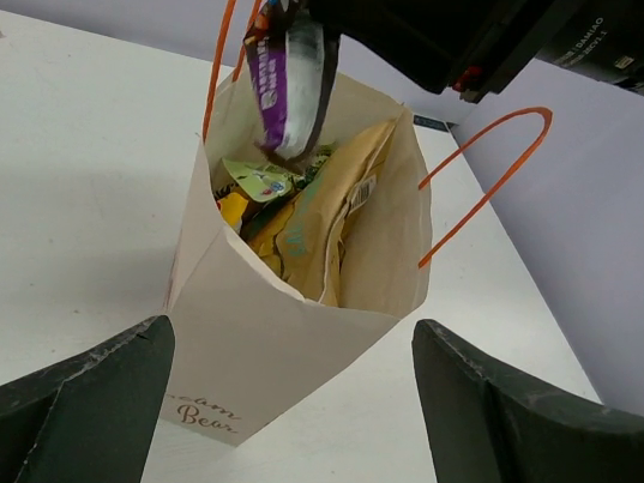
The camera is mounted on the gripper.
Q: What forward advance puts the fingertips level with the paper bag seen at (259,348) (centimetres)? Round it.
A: 7 cm.
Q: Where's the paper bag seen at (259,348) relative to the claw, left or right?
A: Left.
